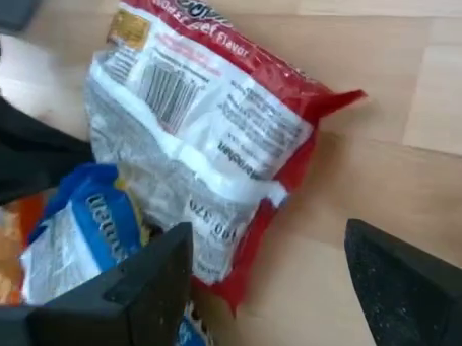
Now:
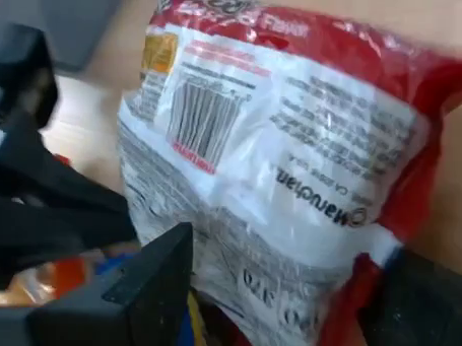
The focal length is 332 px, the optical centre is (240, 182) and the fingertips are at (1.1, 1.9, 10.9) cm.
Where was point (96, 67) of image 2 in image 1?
[39, 28]
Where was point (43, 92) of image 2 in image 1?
out of view
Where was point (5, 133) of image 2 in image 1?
out of view
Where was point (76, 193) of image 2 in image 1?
[41, 138]
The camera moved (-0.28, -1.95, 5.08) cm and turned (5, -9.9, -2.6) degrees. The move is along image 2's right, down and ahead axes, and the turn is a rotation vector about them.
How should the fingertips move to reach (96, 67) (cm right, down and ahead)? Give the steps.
In image 1: (39, 28)
Lens distortion: small
Without the rotation = (39, 28) rotated by (-5, 9.9, 2.6) degrees = (121, 66)
Parallax in x = 121 - 96 = 25 px
Pixels from centre = 121 - 240 = -119 px
Depth = (focal length × move right - pixels from centre × move ahead) / parallax = (332 × (-0.28) - (-119) × 5.08) / 25 = (-92.96 - (-604.52)) / 25 = 511.56 / 25 = 20.5 cm
Right of the camera = (x - centre x) × depth / focal length = (96 - 240) × 20.5 / 332 = -8.9 cm
Down from the camera = (y - centre y) × depth / focal length = (67 - 182) × 20.5 / 332 = -7.1 cm
Offset = (right, down, depth) - fingertips = (-8.9, -7.1, 20.5) - (1.1, 1.9, 10.9) = (-10.0, -9.0, 9.6) cm
Between the fingers? no
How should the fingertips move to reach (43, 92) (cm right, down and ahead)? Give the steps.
In image 1: out of view, so can't triangulate
Depth by eye ≈ 20.0 cm
Right of the camera ≈ -12.0 cm
Down from the camera ≈ -5.5 cm
Offset = (right, down, depth) - fingertips = (-12.0, -5.5, 20.0) - (1.1, 1.9, 10.9) = (-13.1, -7.4, 9.1) cm
Between the fingers? no
